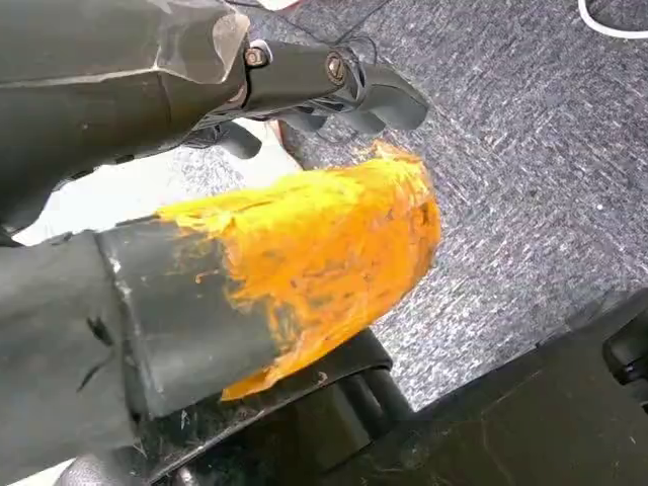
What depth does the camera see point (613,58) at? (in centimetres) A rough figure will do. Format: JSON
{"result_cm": 47}
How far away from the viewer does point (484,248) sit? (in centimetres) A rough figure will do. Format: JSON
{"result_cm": 54}
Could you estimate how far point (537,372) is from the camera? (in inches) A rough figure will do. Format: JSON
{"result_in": 5}
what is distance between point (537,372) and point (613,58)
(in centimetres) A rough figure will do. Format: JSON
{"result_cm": 49}
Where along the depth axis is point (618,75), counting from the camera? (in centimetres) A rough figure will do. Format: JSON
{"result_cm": 46}
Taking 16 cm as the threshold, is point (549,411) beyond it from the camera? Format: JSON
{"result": false}
